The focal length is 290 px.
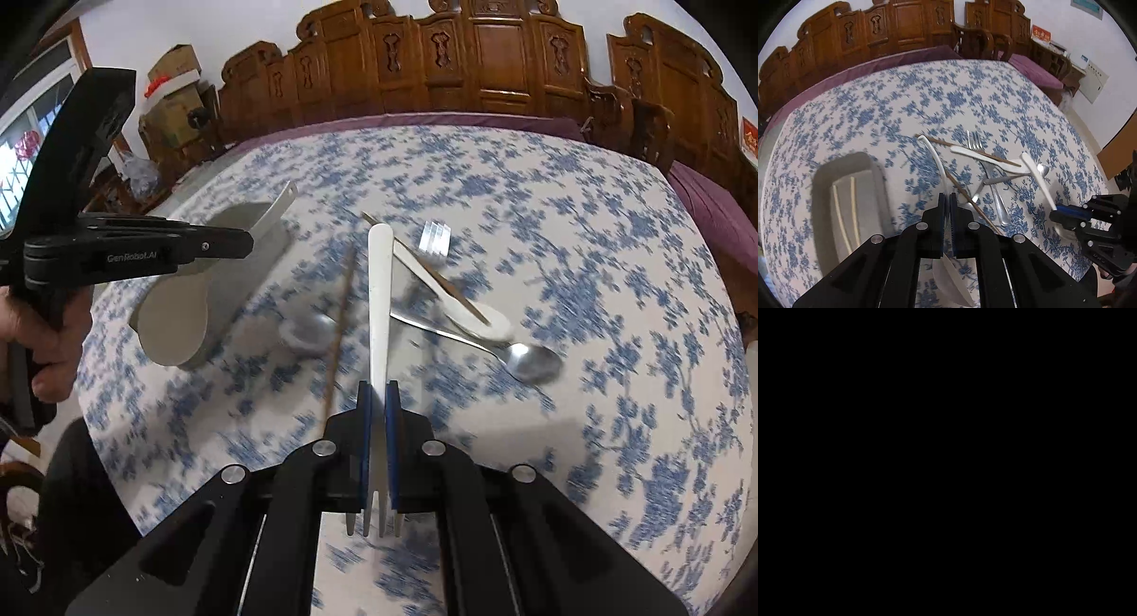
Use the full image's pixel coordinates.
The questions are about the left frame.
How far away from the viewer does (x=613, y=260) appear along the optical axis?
0.711 feet

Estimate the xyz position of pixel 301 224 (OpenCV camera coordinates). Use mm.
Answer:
(-98, -124, 360)

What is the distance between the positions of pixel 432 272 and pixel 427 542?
20.8 cm

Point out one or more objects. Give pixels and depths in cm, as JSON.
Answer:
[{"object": "white plastic fork", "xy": [380, 295], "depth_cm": 13.8}, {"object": "white plastic spoon", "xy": [466, 316], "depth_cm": 21.7}, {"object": "metal spoon", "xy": [531, 363], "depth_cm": 16.8}]

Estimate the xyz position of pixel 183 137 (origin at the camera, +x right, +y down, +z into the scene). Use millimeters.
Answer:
(-1256, -1189, 1299)

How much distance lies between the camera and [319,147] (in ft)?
1.865

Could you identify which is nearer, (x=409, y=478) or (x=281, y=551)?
(x=281, y=551)

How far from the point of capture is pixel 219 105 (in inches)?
54.79

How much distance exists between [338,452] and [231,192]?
2.111 ft

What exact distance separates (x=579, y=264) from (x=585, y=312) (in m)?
0.058

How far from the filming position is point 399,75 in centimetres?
92.8

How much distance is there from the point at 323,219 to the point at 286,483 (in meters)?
0.341

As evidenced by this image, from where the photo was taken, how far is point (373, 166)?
1.407ft

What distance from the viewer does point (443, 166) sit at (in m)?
0.385

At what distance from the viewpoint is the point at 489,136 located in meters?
0.445

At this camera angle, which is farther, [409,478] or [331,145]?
[331,145]

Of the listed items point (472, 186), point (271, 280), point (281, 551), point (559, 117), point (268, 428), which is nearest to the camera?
point (281, 551)

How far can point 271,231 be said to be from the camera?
0.303 metres
